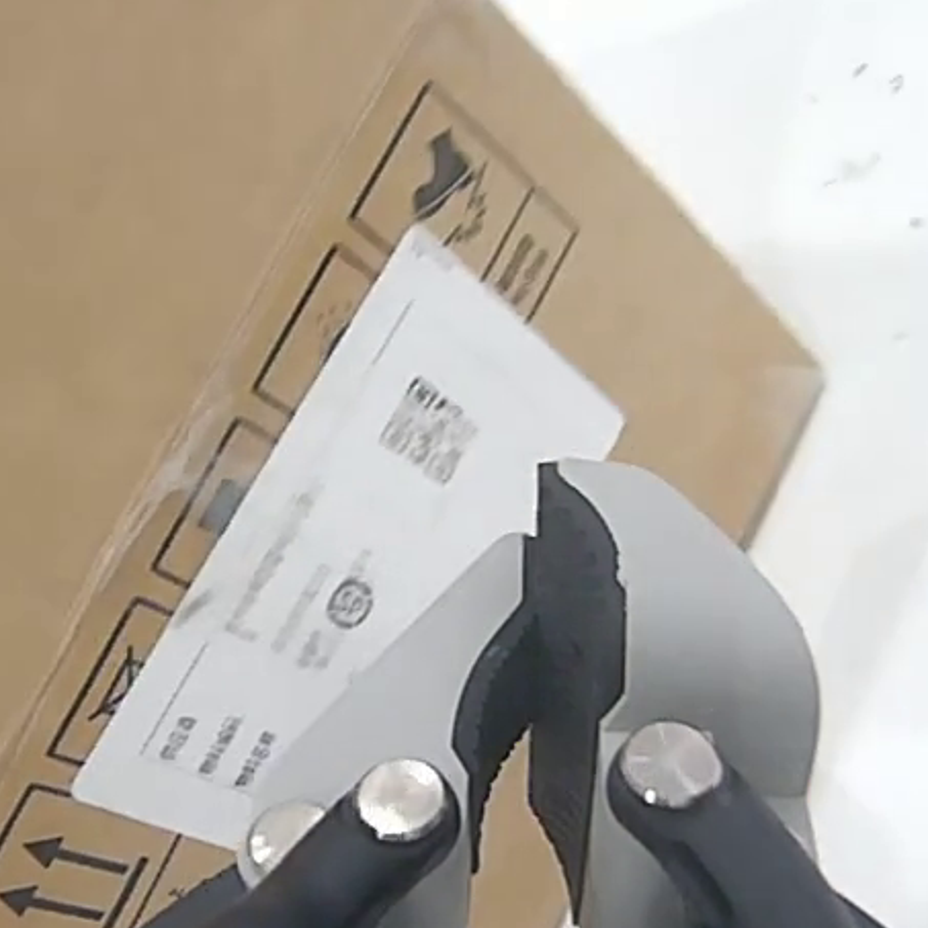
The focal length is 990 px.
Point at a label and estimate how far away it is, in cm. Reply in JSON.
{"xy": [431, 416], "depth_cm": 20.4}
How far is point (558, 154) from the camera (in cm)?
20.9
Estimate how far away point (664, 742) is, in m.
0.082
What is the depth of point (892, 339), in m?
0.277
